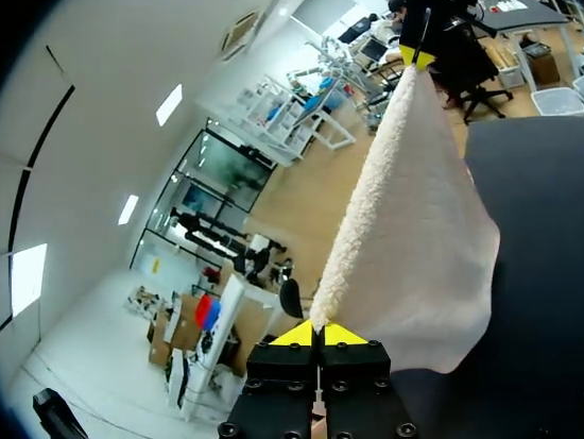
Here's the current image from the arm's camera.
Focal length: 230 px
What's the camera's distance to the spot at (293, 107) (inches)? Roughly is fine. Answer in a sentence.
The distance from the camera to the spot at (293, 107) is 149 in.
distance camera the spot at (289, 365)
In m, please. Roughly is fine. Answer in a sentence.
The camera sees the spot at (289, 365) at a depth of 0.07 m.
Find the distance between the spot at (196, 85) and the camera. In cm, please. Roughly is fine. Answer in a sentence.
The spot at (196, 85) appears at a camera distance of 288 cm.
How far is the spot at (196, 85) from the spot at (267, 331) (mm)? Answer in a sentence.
The actual distance between the spot at (196, 85) and the spot at (267, 331) is close to 3546 mm.
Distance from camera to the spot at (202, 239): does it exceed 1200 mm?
yes
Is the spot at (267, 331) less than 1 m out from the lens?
no
